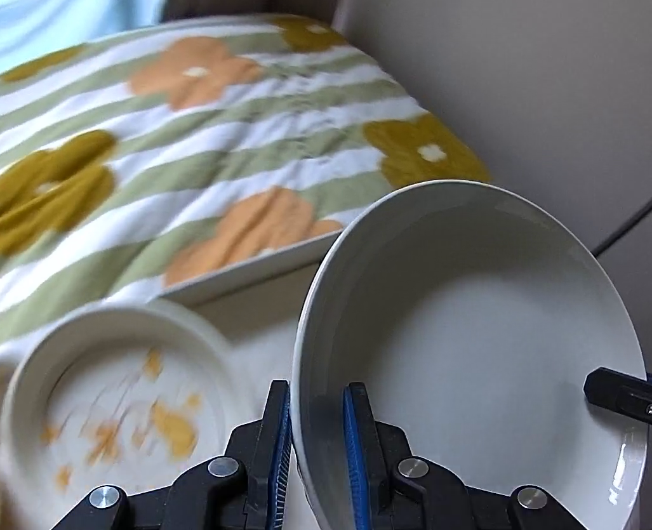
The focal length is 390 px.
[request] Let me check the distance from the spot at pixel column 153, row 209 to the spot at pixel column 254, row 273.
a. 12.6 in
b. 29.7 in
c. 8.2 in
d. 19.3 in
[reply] a
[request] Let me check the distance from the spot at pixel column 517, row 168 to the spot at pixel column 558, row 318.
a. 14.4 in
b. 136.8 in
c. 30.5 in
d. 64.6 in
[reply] c
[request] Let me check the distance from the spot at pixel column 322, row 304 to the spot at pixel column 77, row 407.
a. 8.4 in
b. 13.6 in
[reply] a
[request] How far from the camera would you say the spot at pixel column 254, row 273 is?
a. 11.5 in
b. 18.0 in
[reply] a
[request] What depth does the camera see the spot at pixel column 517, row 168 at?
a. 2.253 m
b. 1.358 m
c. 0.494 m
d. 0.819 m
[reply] d
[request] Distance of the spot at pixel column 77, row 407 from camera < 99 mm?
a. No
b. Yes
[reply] a
